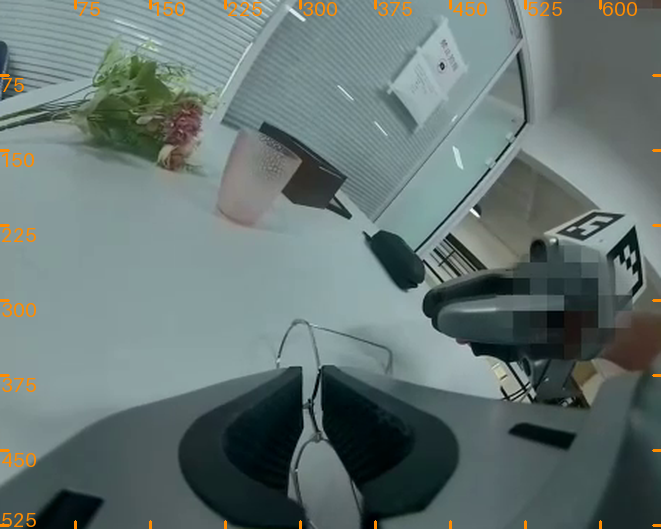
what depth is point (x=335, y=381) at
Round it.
9 centimetres
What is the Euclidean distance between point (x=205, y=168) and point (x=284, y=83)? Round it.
60 centimetres
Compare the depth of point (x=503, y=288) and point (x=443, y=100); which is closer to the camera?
point (x=503, y=288)
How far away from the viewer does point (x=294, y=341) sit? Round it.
17 centimetres
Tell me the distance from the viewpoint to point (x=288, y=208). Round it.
38 centimetres
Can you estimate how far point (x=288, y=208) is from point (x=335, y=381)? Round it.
33 centimetres
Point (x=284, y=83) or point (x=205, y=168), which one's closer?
point (x=205, y=168)
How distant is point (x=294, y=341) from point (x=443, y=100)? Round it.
139 centimetres
